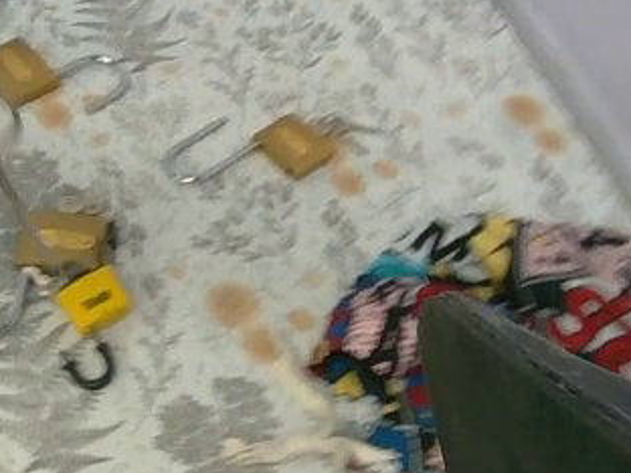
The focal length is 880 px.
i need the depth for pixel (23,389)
about 608 mm

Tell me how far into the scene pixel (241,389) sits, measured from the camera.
about 642 mm

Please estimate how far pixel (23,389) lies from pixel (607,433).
about 576 mm

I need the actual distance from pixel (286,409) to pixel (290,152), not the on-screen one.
about 229 mm

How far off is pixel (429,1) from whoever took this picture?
about 921 mm

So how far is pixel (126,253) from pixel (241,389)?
about 143 mm

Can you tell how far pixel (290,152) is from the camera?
about 758 mm

